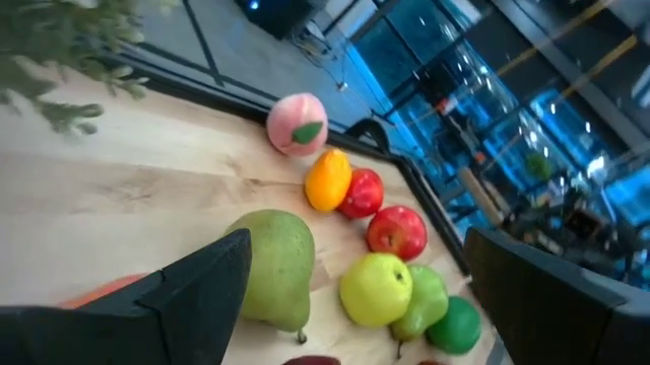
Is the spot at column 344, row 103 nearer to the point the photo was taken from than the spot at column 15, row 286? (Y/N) N
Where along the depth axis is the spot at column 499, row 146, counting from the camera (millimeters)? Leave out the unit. 4085
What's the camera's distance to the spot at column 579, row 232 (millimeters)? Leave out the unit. 528
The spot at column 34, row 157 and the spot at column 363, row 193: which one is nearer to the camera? spot at column 34, row 157
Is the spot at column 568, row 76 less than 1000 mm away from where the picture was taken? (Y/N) N
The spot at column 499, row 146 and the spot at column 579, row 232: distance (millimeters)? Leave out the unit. 3993
